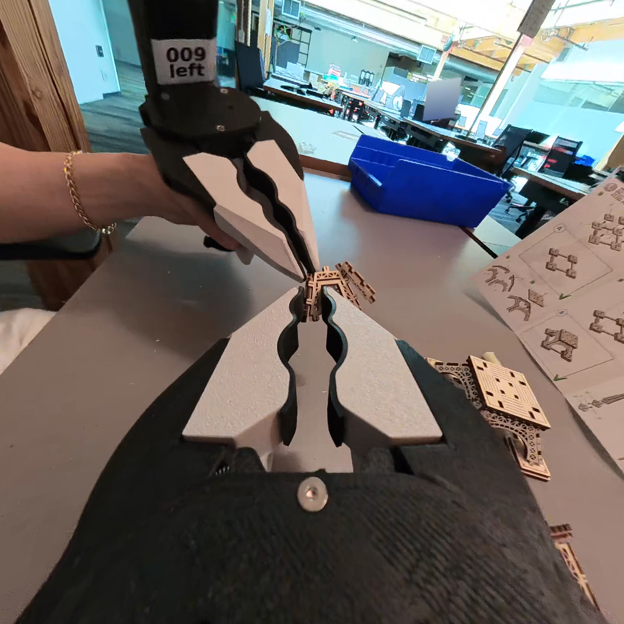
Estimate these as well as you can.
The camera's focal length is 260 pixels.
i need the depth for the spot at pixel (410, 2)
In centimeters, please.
468.6 centimeters.
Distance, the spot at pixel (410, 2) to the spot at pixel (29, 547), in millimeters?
Close to 7503 millimeters.
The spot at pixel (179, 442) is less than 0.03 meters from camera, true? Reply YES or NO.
NO
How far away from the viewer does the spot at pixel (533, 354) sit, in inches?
Depth: 11.4 inches.
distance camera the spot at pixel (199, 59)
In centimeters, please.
The depth is 16.7 centimeters.
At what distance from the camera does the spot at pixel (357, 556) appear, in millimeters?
42 millimeters.
